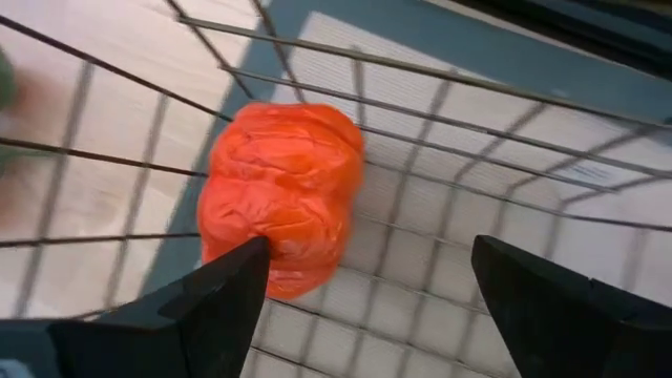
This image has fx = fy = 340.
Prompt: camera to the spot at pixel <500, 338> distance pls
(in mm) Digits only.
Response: 166

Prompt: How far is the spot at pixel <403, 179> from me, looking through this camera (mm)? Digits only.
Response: 172

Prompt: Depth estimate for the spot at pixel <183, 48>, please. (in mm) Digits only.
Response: 186

